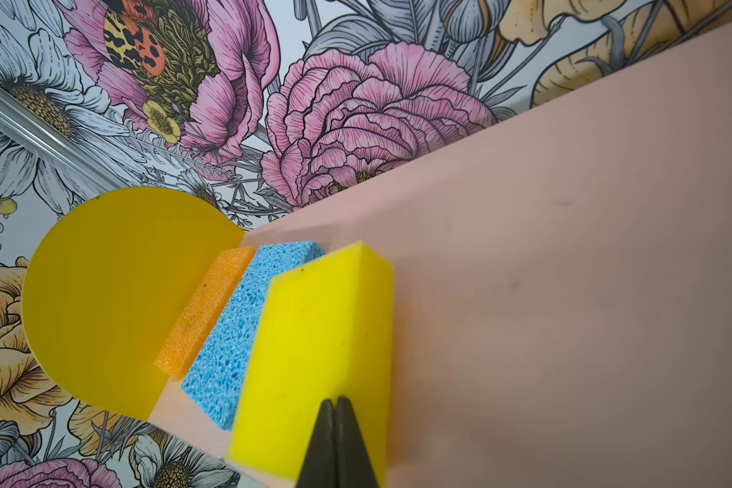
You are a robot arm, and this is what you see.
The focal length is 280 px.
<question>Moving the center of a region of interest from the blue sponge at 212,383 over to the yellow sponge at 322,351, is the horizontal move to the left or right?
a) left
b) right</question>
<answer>b) right</answer>
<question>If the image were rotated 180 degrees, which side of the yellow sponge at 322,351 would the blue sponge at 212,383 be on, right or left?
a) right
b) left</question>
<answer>a) right</answer>
